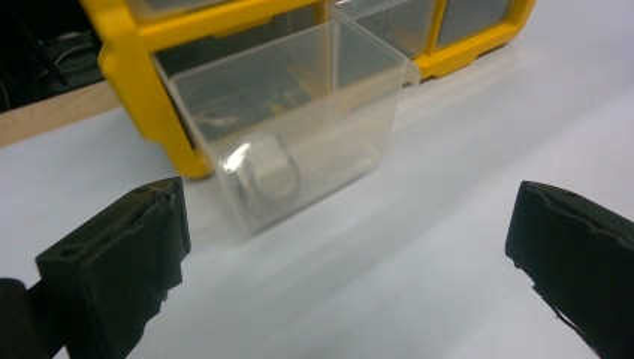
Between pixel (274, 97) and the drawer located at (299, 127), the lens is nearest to the drawer located at (299, 127).
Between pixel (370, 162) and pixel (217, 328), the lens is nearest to pixel (217, 328).
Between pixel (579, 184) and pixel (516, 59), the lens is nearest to pixel (579, 184).
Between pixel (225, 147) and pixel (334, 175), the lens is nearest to pixel (225, 147).
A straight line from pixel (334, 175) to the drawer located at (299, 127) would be 7.5 centimetres long.
